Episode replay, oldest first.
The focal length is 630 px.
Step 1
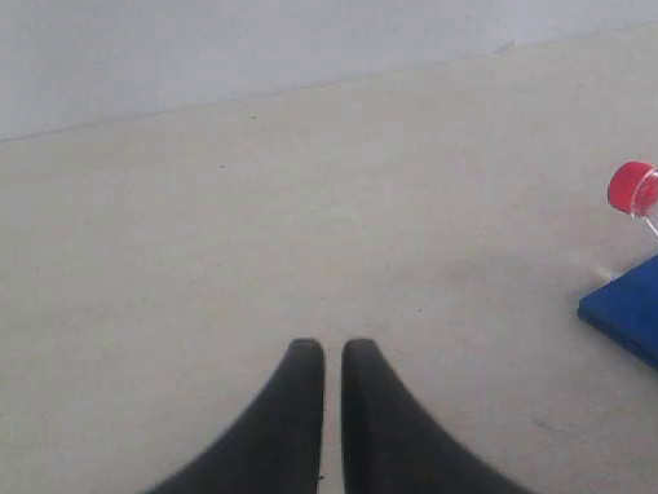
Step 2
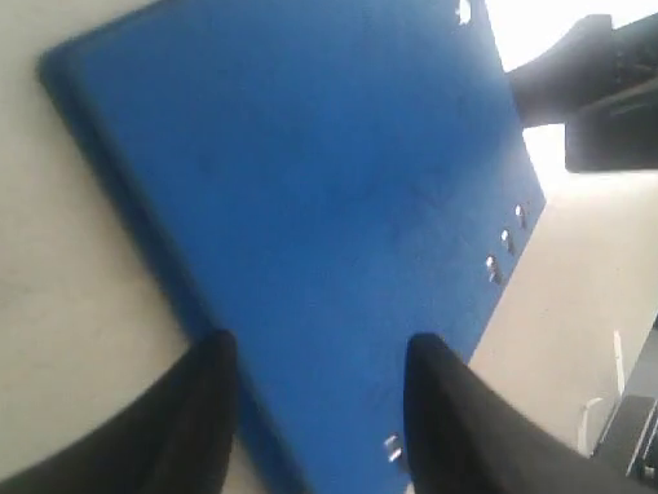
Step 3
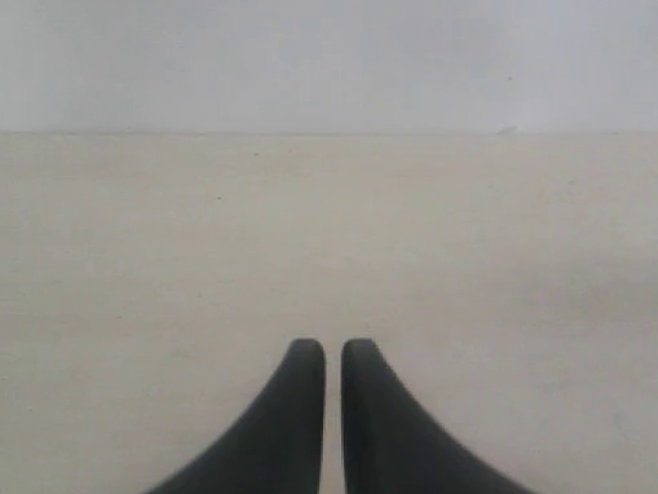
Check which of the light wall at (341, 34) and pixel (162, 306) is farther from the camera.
The light wall at (341, 34) lies farther out.
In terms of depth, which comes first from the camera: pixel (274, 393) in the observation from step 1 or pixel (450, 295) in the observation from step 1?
Pixel (274, 393) in the observation from step 1 is nearer the lens.
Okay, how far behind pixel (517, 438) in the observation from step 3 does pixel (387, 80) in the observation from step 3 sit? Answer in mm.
About 264 mm.
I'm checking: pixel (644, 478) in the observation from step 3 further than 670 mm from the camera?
No
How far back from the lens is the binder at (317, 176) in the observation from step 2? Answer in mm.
Its depth is about 168 mm.
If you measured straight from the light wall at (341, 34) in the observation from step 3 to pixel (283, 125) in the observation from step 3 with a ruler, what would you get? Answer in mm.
The distance is about 103 mm.
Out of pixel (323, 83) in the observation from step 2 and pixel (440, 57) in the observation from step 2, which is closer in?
It's pixel (323, 83) in the observation from step 2.
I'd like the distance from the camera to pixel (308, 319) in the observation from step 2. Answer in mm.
That's 164 mm.
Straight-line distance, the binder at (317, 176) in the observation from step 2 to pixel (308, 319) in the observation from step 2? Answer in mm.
I get 38 mm.
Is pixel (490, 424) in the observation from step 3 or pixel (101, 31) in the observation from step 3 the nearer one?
It's pixel (490, 424) in the observation from step 3.
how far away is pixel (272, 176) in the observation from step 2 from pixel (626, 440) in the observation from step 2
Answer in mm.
approx 395 mm
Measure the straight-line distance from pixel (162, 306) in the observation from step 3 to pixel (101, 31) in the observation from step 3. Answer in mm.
Approximately 268 mm.
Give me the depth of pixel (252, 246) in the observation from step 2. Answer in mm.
149 mm or so.
